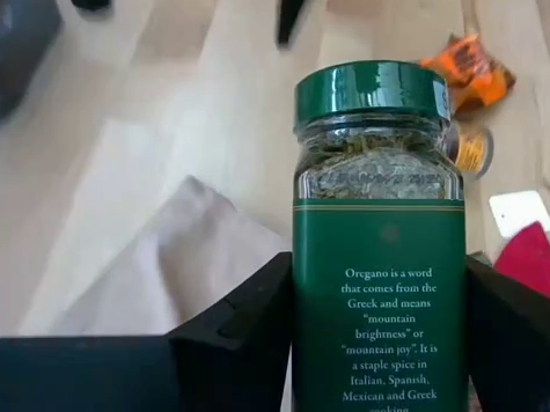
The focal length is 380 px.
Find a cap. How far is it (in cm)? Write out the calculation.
Pixel: (367, 86)
Edge pixels: (295, 97), (445, 87)
Apparent size = √((445 - 295)² + (97 - 87)²) = 150 px
Physical size ≈ 3.9 cm
Distance from the camera = focal length × physical size / apparent size = 380 × 3.9 / 150 = 9.9 cm
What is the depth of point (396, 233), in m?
0.087
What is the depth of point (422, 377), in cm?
8.4
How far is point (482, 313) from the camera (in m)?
0.082
